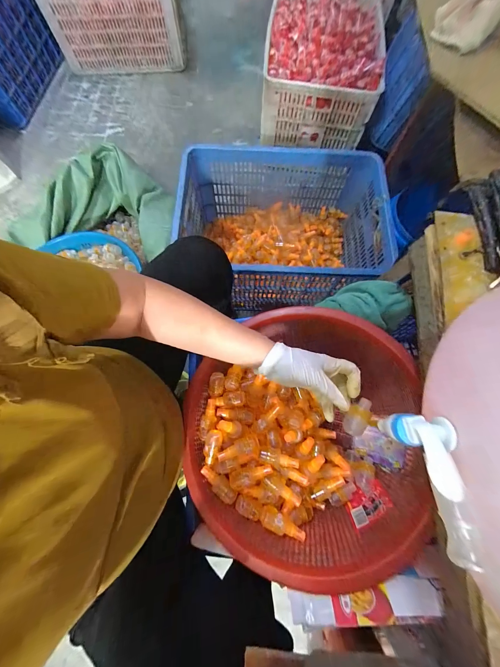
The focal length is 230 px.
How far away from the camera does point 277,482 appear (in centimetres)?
42.4

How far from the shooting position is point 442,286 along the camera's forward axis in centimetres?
30.8

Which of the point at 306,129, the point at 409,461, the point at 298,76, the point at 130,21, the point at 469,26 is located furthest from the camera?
the point at 130,21

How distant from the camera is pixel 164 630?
0.396 metres

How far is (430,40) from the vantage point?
466 millimetres

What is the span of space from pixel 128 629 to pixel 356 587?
397 millimetres

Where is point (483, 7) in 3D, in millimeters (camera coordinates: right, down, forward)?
(441, -614, 436)

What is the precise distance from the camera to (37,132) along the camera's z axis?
3.661 feet

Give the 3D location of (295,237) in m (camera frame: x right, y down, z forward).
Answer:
(0.168, -0.357, 0.864)

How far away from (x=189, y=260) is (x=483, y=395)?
20.26 inches

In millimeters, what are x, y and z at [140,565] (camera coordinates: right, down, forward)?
(-238, 502, 500)

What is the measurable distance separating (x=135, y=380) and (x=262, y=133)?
1.179 m

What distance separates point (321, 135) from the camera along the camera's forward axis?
92.8 cm

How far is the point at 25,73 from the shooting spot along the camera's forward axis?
1107 mm

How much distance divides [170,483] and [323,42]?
4.402 feet

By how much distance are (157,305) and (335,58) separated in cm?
111.3

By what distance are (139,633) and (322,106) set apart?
1.461m

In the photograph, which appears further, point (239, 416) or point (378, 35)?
point (378, 35)

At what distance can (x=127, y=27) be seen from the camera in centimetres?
105.7

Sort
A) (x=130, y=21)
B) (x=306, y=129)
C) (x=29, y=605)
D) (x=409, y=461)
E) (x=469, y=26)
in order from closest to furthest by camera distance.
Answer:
(x=29, y=605)
(x=409, y=461)
(x=469, y=26)
(x=306, y=129)
(x=130, y=21)

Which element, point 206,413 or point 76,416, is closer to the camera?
point 76,416

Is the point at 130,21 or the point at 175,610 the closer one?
the point at 175,610

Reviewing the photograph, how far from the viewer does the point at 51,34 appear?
42.31 inches
